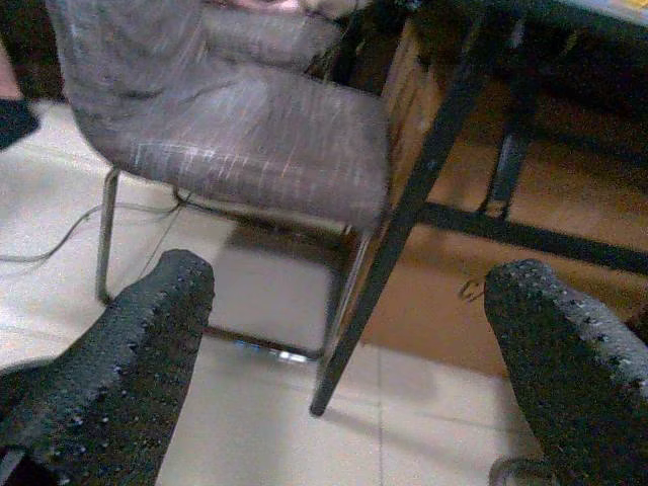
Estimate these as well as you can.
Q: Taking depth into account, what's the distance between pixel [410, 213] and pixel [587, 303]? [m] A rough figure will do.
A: It comes to 0.40 metres.
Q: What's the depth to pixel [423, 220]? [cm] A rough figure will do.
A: Estimated at 49 centimetres.
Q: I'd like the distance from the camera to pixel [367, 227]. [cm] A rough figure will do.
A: Depth: 60 centimetres.
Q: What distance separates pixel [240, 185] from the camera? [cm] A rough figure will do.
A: I'd estimate 57 centimetres.
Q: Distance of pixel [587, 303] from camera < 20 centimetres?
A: yep
